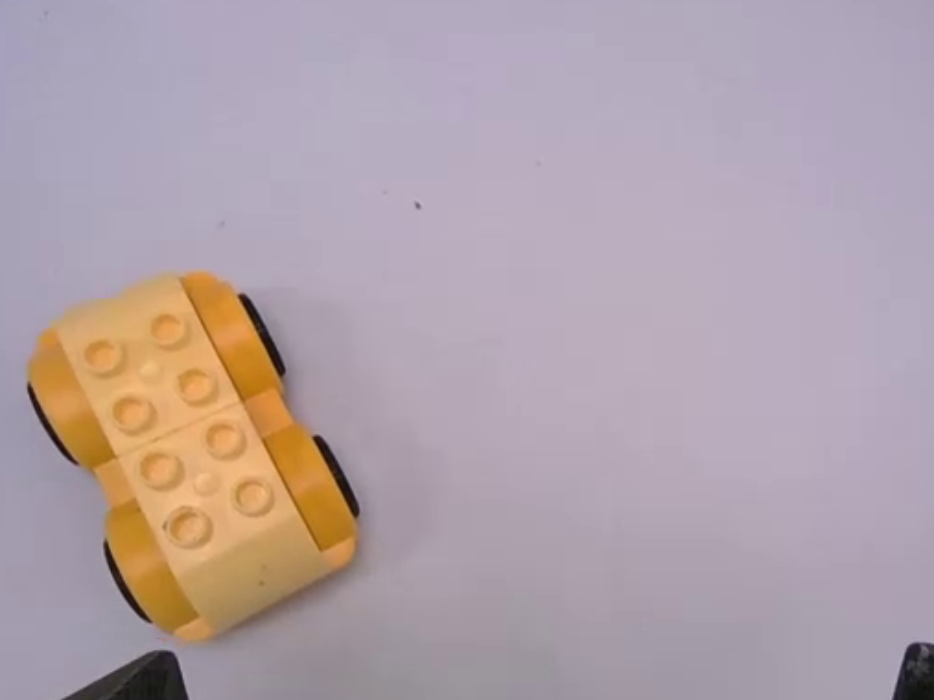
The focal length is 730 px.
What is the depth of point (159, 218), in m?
0.23
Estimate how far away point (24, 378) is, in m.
0.21
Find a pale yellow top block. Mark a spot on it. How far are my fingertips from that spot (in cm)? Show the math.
Where the fingertips would meet: at (543, 689), depth ≈ 9.5 cm
Pale yellow top block: at (140, 352), depth ≈ 17.8 cm
Forward = object depth − fingertip depth = 17.8 − 9.5 = 8.3 cm
Right of the fingertips ≈ -9.9 cm
Down from the fingertips ≈ -5.3 cm
Straight-line distance = √(forward² + right² + down²) = √(8.3² + (-9.9)² + (-5.3)²) = 14.0 cm
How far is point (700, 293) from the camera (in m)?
0.27
